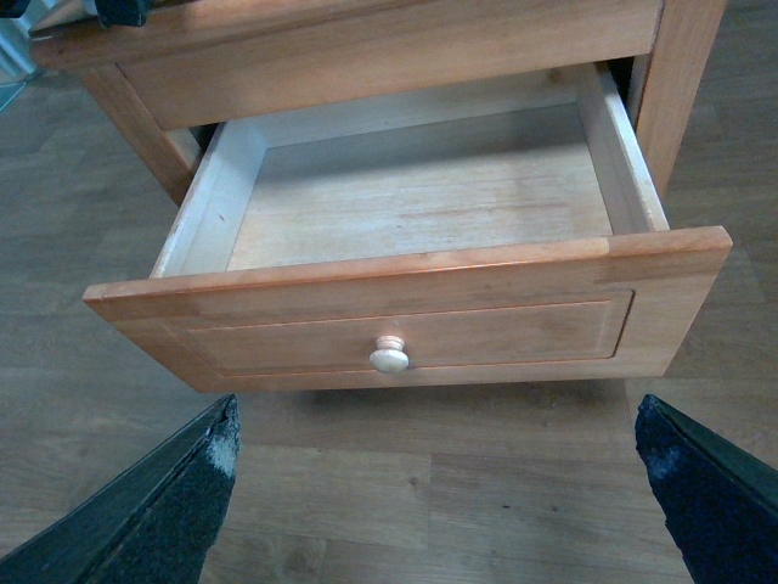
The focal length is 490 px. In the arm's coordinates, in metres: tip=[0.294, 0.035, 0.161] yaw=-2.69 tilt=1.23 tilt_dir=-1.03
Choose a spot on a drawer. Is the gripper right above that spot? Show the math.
Drawer: pixel (477, 222)
Going straight down, the gripper lands: below the image
Gap right in the image ≈ 0.021 m
Gap up in the image ≈ 0.272 m
Image right, in the arm's axes = (cos(yaw), sin(yaw)) = (cos(-2.69), sin(-2.69)) = (-0.900, -0.436)
Image up, in the arm's axes = (-sin(yaw), cos(yaw)) = (0.436, -0.900)
Move = gap right · image right + gap up · image up = 0.021 · (-0.900, -0.436) + 0.272 · (0.436, -0.900) = (0.100, -0.254) m
New position = tip + move = (0.294, 0.035) + (0.100, -0.254) = (0.394, -0.219) m
Length of the move = √(0.100² + (-0.254)²) = 0.273 m
Lined up (within 0.02 m)? 0.273 ≥ 0.02, so no
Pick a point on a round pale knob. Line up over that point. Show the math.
Round pale knob: pixel (387, 358)
Going straight down, the gripper lands: below the image
Gap right in the image ≈ -0.048 m
Gap up in the image ≈ 0.120 m
Image right, in the arm's axes = (cos(yaw), sin(yaw)) = (cos(-2.69), sin(-2.69)) = (-0.900, -0.436)
Image up, in the arm's axes = (-sin(yaw), cos(yaw)) = (0.436, -0.900)
Move = gap right · image right + gap up · image up = -0.048 · (-0.900, -0.436) + 0.120 · (0.436, -0.900) = (0.096, -0.087) m
New position = tip + move = (0.294, 0.035) + (0.096, -0.087) = (0.390, -0.052) m
Length of the move = √(0.096² + (-0.087)²) = 0.130 m
Lined up before moving (within 0.02 m)? 0.130 ≥ 0.02, so no
